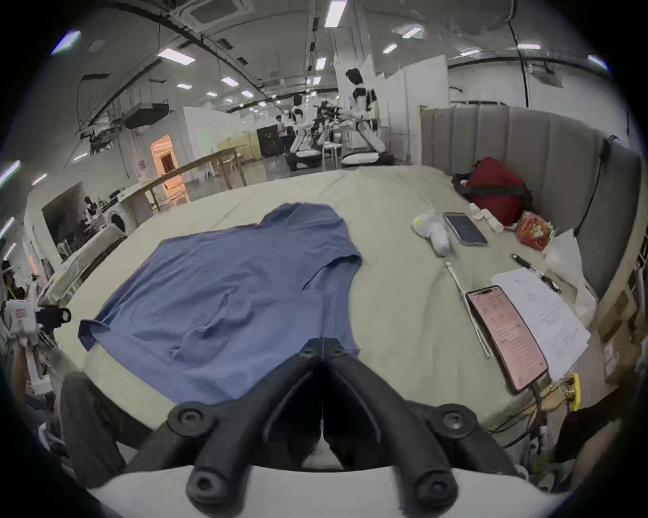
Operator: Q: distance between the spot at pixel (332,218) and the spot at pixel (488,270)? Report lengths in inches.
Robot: Approximately 14.3 inches
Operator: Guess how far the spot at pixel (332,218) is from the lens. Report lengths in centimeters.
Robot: Approximately 46.6 centimeters
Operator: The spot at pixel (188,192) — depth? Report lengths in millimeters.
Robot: Approximately 5075 millimeters
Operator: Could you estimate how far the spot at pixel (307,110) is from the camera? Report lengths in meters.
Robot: Approximately 2.936 meters
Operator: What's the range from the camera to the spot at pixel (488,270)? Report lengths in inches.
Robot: Approximately 10.3 inches
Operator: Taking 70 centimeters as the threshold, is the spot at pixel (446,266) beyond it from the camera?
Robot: No
